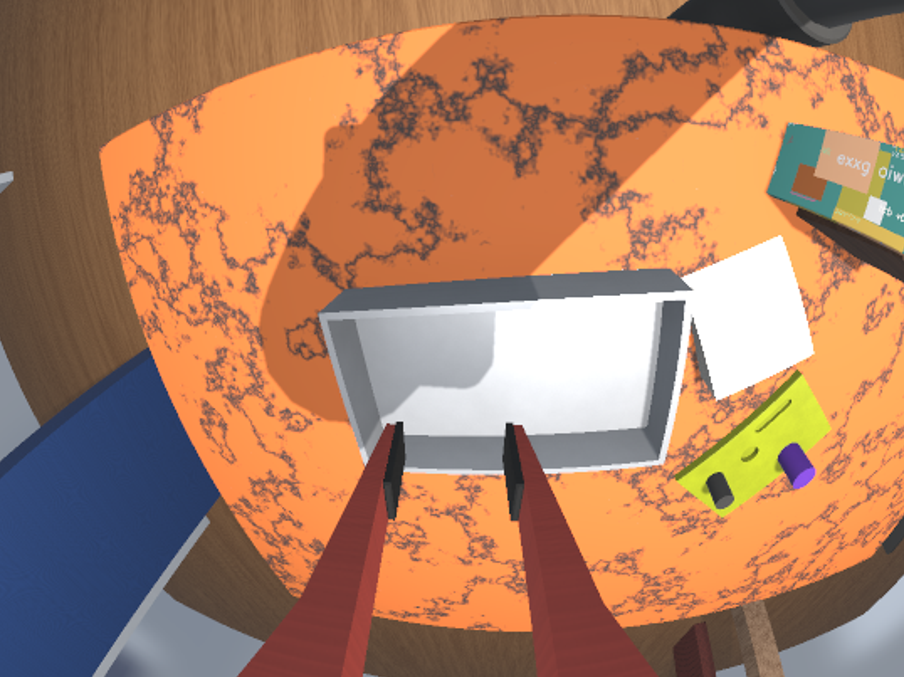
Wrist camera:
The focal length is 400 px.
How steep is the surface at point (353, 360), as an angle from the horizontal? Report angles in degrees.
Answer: 90
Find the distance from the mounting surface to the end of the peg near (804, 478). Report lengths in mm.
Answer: 38
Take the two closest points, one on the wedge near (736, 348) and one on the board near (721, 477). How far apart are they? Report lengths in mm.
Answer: 42
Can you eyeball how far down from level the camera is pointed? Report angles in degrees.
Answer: 61
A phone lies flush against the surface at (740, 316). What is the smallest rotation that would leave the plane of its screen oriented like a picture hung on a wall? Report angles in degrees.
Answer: 68
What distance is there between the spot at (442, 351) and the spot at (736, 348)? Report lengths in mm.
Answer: 222
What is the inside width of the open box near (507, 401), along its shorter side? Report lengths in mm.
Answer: 130
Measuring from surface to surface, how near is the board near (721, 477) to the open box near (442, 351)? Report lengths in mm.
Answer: 73
